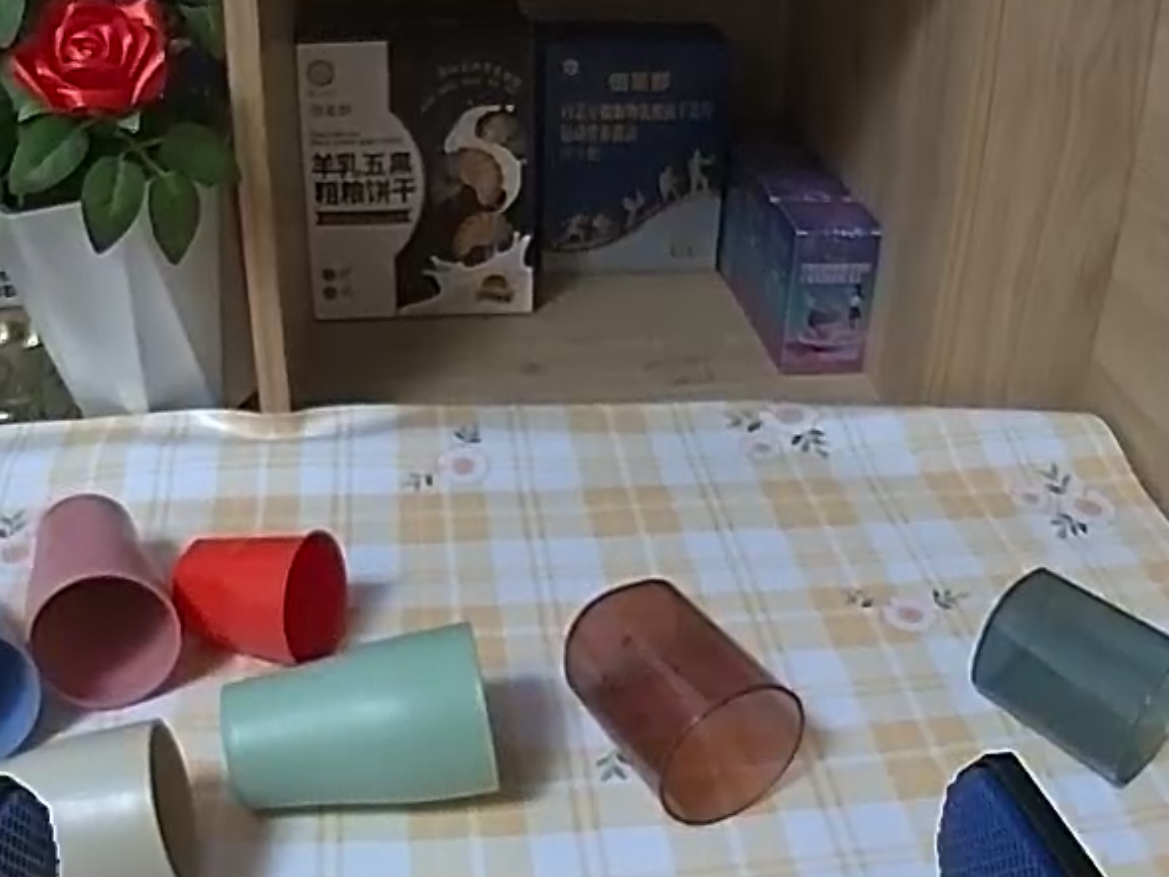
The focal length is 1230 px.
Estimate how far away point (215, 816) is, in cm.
49.8
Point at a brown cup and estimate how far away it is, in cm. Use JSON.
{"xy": [681, 701], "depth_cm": 47.2}
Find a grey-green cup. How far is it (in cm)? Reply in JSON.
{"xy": [1084, 675], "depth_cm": 49.5}
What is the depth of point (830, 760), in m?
0.522
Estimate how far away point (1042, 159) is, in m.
0.694
